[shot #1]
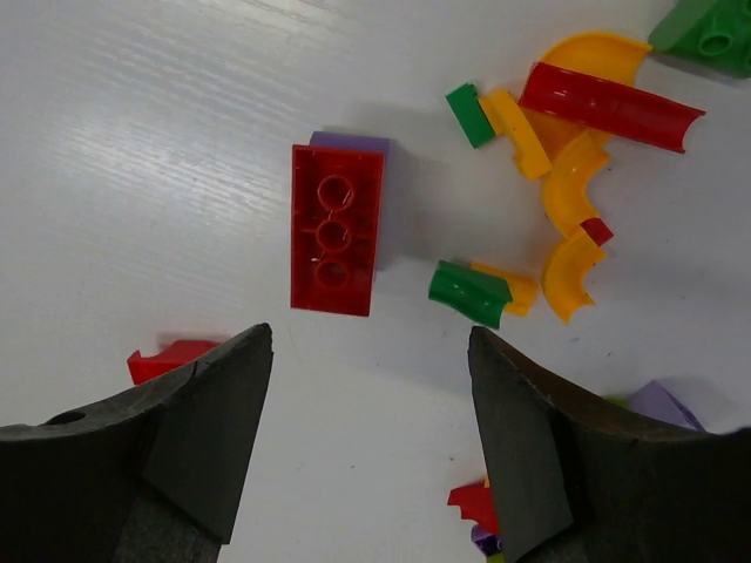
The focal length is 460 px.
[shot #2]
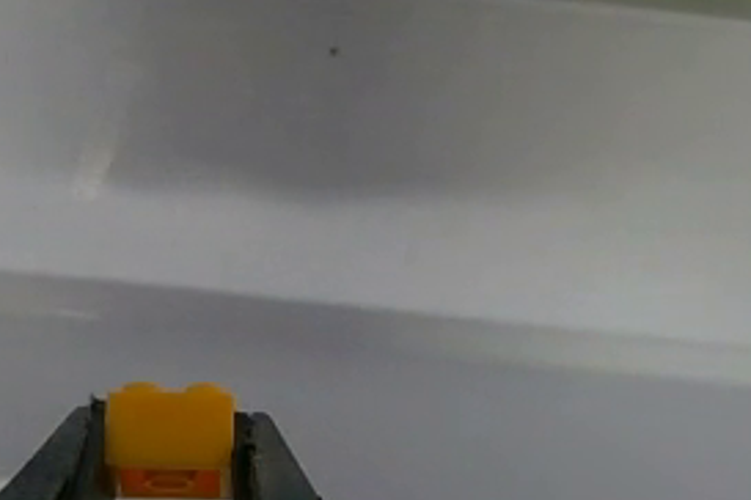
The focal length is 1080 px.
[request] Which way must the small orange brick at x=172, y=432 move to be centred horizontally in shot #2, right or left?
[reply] Right
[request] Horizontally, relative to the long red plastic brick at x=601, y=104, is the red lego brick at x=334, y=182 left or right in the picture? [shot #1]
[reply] Left
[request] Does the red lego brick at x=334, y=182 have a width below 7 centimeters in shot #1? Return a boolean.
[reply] True
